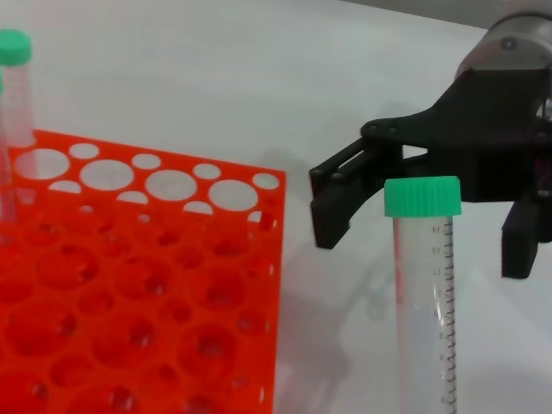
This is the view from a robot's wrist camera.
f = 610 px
In the comparison between the point at (144, 66) and the point at (267, 264), the closer to the camera is the point at (267, 264).
The image puts the point at (363, 384) at a depth of 31.3 centimetres.
As for the point at (495, 356) and the point at (406, 25), the farther away is the point at (406, 25).
The actual distance between the point at (363, 384) and the point at (351, 119) is close to 25.1 centimetres.
The depth of the point at (351, 119) is 50.3 centimetres.
The camera is separated from the point at (262, 58) by 55.5 centimetres.
